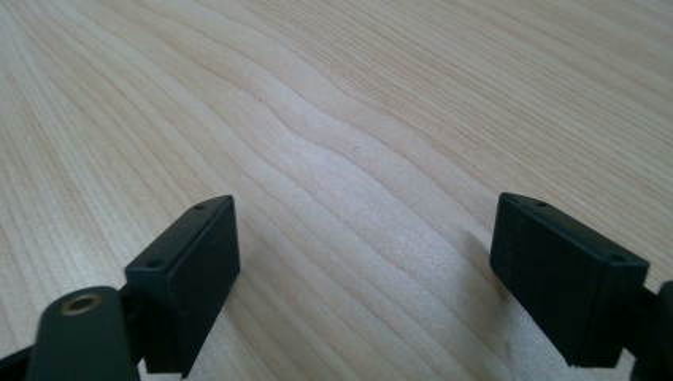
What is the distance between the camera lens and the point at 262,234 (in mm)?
108

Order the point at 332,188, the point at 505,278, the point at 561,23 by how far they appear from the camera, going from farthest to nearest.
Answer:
1. the point at 561,23
2. the point at 332,188
3. the point at 505,278

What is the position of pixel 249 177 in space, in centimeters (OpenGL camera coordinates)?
(-2.9, 0.4, -11.8)

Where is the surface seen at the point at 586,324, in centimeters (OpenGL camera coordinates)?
(4.6, -2.5, -6.2)

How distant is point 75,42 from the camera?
0.152 m

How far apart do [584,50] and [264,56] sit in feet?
0.462

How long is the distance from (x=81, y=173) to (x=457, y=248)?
12.8 centimetres

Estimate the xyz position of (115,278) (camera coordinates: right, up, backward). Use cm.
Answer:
(-6.5, -2.6, -10.1)

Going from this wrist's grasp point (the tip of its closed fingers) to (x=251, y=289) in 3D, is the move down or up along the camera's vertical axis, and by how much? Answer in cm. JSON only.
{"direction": "down", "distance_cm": 2.2}

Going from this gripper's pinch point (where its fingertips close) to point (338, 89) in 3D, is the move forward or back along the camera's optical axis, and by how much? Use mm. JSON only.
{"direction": "forward", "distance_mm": 26}

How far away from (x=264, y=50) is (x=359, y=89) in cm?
4.7

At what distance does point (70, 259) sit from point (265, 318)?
0.207 ft

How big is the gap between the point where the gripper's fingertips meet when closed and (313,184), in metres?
0.019

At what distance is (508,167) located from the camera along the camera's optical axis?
0.120 m

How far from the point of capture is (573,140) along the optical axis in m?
0.127

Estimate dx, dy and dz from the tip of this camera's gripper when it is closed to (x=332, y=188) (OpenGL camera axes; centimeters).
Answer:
(-1.0, 0.7, -0.4)

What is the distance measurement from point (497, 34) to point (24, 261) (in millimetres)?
198

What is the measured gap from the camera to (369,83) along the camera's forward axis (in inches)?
5.51

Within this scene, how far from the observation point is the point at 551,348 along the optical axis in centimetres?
9.2

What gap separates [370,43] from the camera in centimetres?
15.2

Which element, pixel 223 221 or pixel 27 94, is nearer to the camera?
pixel 223 221

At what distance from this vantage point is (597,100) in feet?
0.447

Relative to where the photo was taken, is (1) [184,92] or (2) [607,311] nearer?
(2) [607,311]

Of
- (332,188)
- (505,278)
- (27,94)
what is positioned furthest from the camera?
(27,94)

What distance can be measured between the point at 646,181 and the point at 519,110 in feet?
0.158

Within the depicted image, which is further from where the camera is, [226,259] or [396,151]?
[396,151]

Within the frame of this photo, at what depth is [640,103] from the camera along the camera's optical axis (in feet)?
0.445
